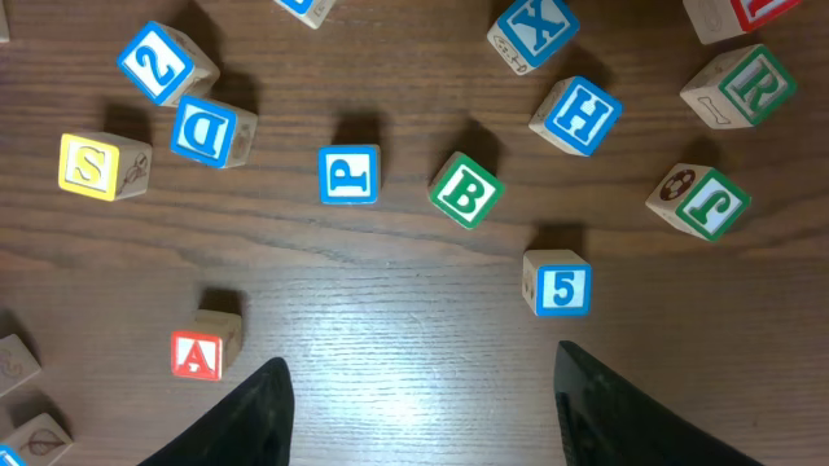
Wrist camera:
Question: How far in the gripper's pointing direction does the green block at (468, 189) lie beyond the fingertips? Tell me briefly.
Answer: About 13.8 centimeters, forward only.

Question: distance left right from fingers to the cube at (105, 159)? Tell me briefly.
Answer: Around 16.0 centimeters left.

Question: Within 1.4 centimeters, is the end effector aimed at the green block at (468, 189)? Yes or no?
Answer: no

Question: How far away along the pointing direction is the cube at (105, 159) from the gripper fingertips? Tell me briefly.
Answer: 14.1 centimeters ahead.

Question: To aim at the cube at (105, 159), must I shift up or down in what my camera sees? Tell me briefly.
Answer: Needs to go up.

